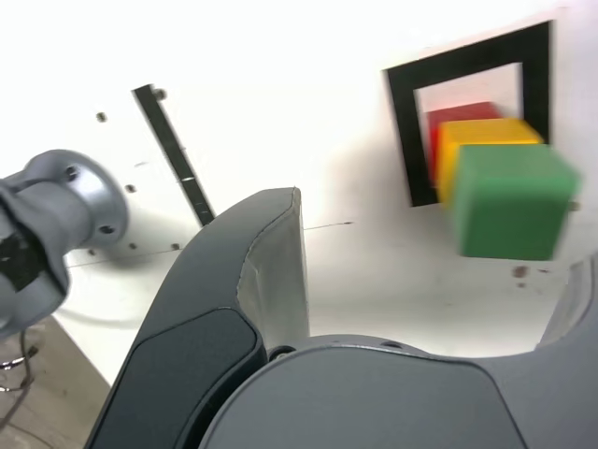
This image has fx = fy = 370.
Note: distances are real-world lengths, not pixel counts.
distance the spot at [488, 220] to the spot at [192, 122]: 23 centimetres
measured distance the spot at [432, 274] to the spot at [13, 217]: 34 centimetres
the spot at [403, 40] observed depth: 23 centimetres
